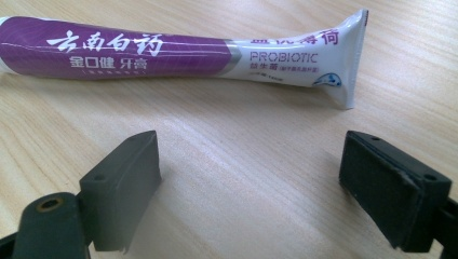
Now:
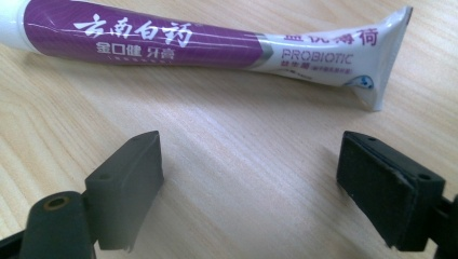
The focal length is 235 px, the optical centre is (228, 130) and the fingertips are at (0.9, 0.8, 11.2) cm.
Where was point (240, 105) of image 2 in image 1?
[216, 111]
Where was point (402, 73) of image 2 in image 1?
[369, 73]
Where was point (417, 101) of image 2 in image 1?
[386, 98]
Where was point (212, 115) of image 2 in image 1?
[189, 123]
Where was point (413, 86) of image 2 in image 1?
[381, 84]
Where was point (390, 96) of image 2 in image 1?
[360, 94]
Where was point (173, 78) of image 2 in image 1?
[149, 90]
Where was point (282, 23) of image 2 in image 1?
[254, 34]
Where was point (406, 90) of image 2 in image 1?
[375, 88]
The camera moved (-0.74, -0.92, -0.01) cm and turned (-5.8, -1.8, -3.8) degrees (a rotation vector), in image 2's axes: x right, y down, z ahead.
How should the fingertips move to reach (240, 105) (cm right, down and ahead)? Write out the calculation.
In image 1: (216, 111)
Lens distortion: small
Without the rotation = (216, 111) rotated by (5.8, 1.8, 3.8) degrees = (225, 86)
Disparity in y = 86 - 105 = -19 px
Pixels from centre = 86 - 130 = -44 px
Depth = (focal length * move down - pixels from centre * move ahead) / disparity = (235 * (-0.92) - (-44) * (-0.01)) / (-19) = (-216.2 - 0.44) / (-19) = -216.64 / (-19) = 11.4 cm
Right of the camera = (x - centre x) * depth / focal length = (240 - 228) * 11.4 / 235 = 0.6 cm
Down from the camera = (y - centre y) * depth / focal length = (105 - 130) * 11.4 / 235 = -1.2 cm
From the fingertips = (right, down, depth) - fingertips = (0.6, -1.2, 11.4) - (0.9, 0.8, 11.2) = (-0.3, -2.0, 0.2) cm
If I closed now, would that point be between the fingertips? no
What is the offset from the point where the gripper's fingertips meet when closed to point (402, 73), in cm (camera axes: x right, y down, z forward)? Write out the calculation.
In image 1: (369, 73)
Lens distortion: small
Without the rotation = (369, 73) rotated by (5.8, 1.8, 3.8) degrees = (388, 56)
Disparity in y = 56 - 73 = -17 px
Pixels from centre = 56 - 130 = -74 px
Depth = (focal length * move down - pixels from centre * move ahead) / disparity = (235 * (-0.92) - (-74) * (-0.01)) / (-17) = (-216.2 - 0.74) / (-17) = -216.94 / (-17) = 12.8 cm
Right of the camera = (x - centre x) * depth / focal length = (402 - 228) * 12.8 / 235 = 9.5 cm
Down from the camera = (y - centre y) * depth / focal length = (73 - 130) * 12.8 / 235 = -3.1 cm
From the fingertips = (right, down, depth) - fingertips = (9.5, -3.1, 12.8) - (0.9, 0.8, 11.2) = (8.6, -3.9, 1.6) cm
If I closed now, would that point be between the fingertips? no
